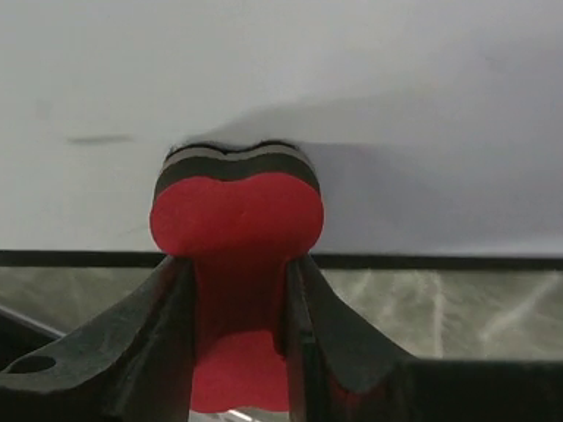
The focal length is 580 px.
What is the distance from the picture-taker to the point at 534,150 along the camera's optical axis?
139mm

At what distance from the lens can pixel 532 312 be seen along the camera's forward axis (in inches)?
8.24

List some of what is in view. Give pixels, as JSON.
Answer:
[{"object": "red bow-tie eraser", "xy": [233, 242]}]

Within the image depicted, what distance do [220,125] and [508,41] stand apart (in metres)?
0.07

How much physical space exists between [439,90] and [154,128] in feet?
0.22

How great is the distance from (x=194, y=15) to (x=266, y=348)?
7.9 centimetres

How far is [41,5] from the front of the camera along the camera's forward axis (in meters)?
0.12

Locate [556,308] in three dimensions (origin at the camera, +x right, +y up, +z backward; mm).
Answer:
(95, -34, -204)

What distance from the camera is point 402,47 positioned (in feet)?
0.40

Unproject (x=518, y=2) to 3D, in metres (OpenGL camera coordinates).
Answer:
(0.048, 0.042, -0.116)

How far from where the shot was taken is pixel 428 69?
123mm

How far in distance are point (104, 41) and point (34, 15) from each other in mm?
16

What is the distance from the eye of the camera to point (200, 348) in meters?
0.14

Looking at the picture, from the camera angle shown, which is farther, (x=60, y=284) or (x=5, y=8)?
(x=60, y=284)

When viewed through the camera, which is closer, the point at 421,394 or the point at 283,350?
the point at 421,394

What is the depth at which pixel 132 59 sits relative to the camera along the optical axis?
12.6cm

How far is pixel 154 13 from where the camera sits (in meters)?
0.12

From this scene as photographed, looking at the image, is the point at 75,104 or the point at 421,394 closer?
the point at 421,394
